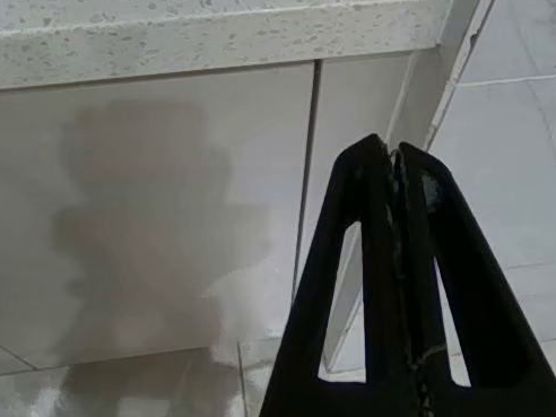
In this image, the spot at [144, 364] is behind the spot at [133, 31] by roughly 0.715 m.
In this image, the spot at [54, 382] is behind the spot at [543, 3] by roughly 0.723 m.
In this image, the spot at [8, 381] is behind the spot at [338, 18] by roughly 0.697 m.
In this image, the depth of the spot at [515, 31] is roughly 0.299 m.
